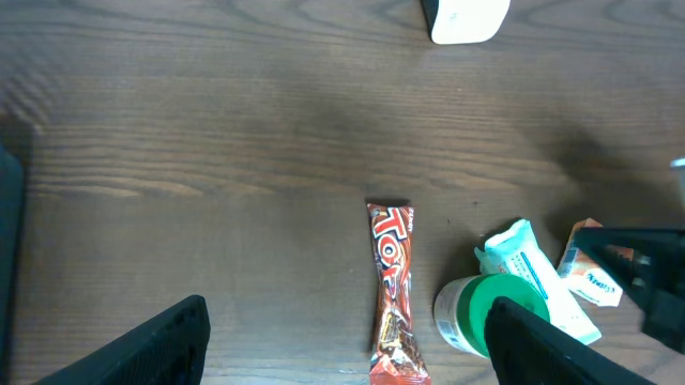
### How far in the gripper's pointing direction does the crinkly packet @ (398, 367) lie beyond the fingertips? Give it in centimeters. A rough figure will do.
13 cm.

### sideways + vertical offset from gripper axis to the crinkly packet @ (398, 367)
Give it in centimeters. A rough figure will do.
Right: 5 cm / down: 19 cm.

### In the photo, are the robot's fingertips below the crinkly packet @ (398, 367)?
No.

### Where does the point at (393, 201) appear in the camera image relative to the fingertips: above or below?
Above.

